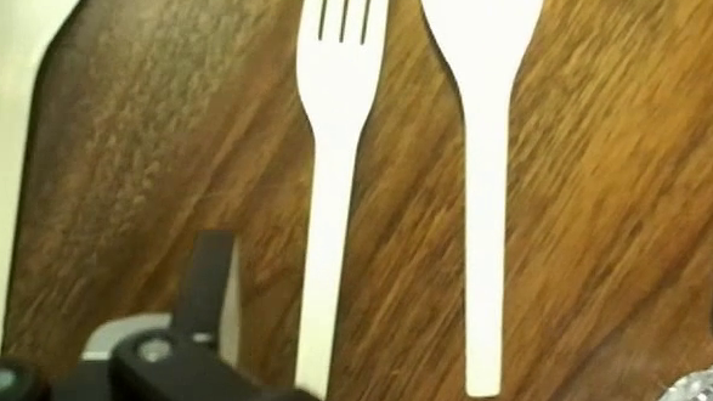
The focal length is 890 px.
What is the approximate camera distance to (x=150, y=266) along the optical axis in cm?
25.8

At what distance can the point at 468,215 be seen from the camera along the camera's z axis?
271 mm

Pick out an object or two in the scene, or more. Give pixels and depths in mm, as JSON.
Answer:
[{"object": "cream plastic fork", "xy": [327, 190], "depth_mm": 255}]

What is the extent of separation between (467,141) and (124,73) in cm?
10.2

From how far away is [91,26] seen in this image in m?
0.246

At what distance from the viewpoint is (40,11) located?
0.237 m

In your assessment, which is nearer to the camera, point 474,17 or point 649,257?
point 474,17

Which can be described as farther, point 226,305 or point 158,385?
point 226,305

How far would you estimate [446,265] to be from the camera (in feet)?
0.899

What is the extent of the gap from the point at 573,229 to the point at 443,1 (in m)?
0.081

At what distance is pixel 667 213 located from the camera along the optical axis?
28.4cm

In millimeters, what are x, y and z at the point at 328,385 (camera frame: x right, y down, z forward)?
(-9, 56, 273)

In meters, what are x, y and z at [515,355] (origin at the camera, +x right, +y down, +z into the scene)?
(0.049, 0.048, 0.282)

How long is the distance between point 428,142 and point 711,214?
0.309 feet

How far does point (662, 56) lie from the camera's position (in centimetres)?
27.7

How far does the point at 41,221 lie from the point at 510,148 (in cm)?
14.0

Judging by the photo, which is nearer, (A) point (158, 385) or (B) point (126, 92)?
(A) point (158, 385)

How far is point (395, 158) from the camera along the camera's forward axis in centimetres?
26.7
